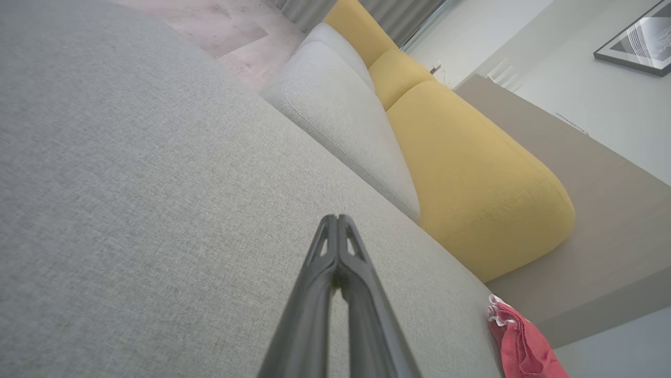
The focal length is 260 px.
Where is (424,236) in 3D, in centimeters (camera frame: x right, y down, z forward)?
(18.5, 7.3, 52.6)

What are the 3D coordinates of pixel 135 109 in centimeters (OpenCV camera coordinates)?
(-16.6, -7.6, 20.8)

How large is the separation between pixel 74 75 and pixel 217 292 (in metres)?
0.203

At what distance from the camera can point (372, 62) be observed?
2.555 metres

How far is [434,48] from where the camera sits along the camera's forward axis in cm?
239.5

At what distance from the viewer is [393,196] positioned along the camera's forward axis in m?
0.701

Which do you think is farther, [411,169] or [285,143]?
[411,169]

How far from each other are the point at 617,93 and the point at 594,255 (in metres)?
0.987

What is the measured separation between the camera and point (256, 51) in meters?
1.575

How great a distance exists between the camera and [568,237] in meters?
0.770

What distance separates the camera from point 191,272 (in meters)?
0.164

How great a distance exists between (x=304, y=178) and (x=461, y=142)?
0.779 metres

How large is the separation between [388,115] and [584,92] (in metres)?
1.009

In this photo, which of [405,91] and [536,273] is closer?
[536,273]

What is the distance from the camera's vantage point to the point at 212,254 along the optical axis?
0.591 feet

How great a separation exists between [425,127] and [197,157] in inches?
43.03

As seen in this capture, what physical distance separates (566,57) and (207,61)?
80.67 inches

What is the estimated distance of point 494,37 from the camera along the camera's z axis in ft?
5.610

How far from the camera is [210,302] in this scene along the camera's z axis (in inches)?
6.40

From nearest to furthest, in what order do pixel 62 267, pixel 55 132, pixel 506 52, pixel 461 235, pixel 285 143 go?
pixel 62 267 → pixel 55 132 → pixel 285 143 → pixel 461 235 → pixel 506 52

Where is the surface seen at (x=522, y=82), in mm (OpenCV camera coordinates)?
(1244, -785, 1646)

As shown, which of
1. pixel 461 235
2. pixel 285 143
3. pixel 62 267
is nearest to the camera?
pixel 62 267
